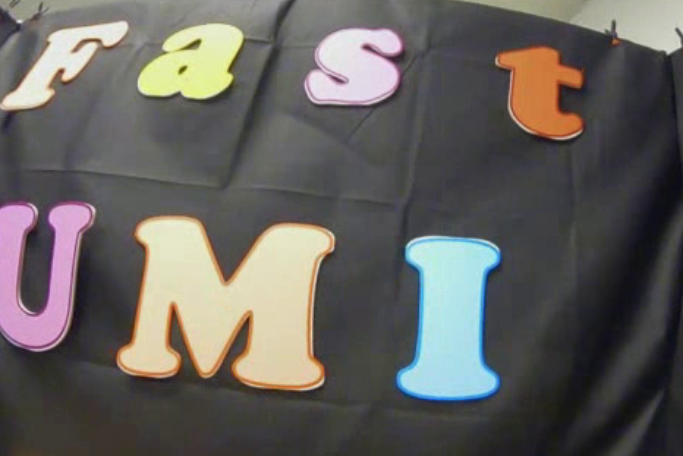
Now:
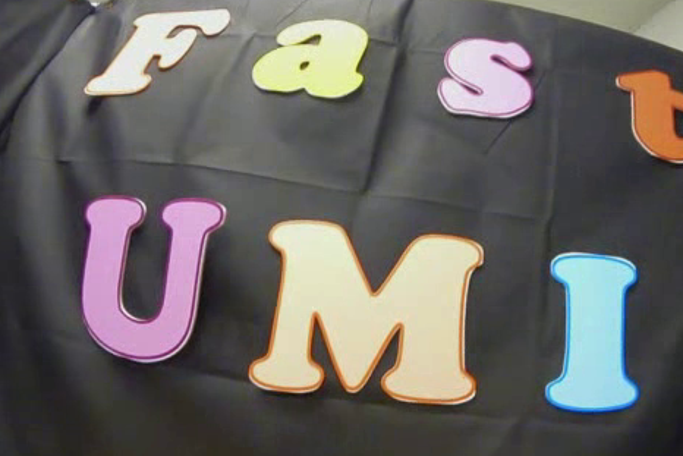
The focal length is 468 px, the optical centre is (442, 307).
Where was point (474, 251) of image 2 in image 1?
[324, 238]
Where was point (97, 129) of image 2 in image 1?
[8, 142]
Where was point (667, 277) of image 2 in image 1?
[541, 259]
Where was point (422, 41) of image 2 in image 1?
[297, 36]
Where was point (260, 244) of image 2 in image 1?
[128, 240]
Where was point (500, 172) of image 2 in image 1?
[359, 158]
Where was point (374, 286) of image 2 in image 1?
[226, 275]
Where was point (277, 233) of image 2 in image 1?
[143, 229]
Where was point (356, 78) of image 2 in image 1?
[227, 78]
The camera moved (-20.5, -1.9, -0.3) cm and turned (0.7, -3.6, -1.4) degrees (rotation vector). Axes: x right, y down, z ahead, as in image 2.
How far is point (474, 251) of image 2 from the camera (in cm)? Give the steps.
Match in image 1: (324, 238)
Lens distortion: too large to triangulate
Depth by eye ≈ 78.8 cm
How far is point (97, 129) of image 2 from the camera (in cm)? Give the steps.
Match in image 1: (8, 142)
Lens distortion: too large to triangulate
Depth by eye ≈ 70.1 cm
